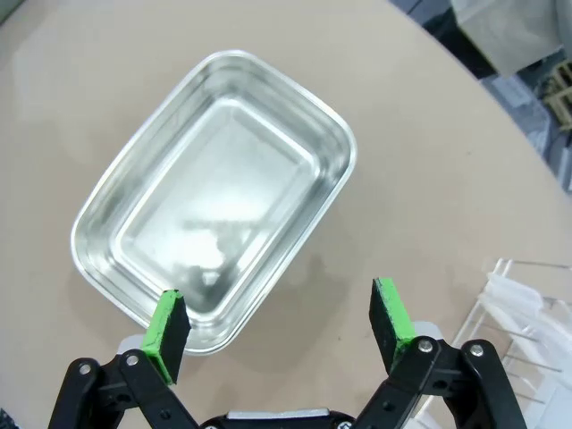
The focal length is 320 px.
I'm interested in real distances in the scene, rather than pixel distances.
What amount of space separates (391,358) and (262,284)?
14.4cm

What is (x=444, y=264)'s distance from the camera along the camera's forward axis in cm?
28.3

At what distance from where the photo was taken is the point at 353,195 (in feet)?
0.89

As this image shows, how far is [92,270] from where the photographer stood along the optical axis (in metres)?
0.22

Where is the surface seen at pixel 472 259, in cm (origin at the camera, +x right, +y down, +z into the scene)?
(18.8, 3.8, 28.9)

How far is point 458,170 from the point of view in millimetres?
293

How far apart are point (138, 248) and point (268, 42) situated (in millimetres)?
212

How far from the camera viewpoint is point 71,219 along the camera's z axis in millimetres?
227

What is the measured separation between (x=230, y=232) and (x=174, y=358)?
0.483ft

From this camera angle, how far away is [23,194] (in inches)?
8.62

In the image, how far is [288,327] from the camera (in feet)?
0.83

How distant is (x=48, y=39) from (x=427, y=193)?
16.18 inches

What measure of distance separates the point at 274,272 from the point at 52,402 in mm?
244

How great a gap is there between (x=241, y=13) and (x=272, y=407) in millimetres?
358

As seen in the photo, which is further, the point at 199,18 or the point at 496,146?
the point at 496,146

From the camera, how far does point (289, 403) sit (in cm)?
24.7

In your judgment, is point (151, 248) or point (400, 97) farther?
point (400, 97)

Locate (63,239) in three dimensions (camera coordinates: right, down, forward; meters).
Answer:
(-0.183, 0.015, 0.225)

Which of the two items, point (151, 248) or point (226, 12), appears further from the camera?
point (226, 12)

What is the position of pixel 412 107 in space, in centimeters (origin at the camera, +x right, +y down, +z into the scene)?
(12.4, -11.1, 28.8)

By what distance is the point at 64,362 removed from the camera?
0.705ft
